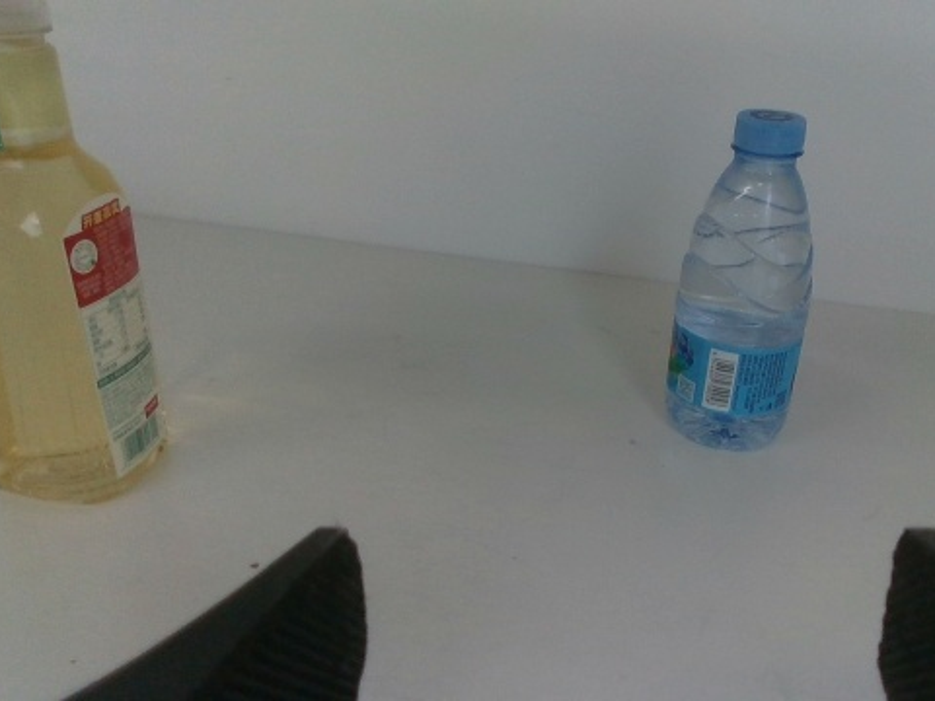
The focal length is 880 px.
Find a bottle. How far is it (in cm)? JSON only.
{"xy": [747, 283], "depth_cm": 41.3}
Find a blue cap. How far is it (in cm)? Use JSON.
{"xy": [768, 127], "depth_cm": 37.8}
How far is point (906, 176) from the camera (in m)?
0.594
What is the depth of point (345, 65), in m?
0.611
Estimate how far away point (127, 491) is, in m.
0.394
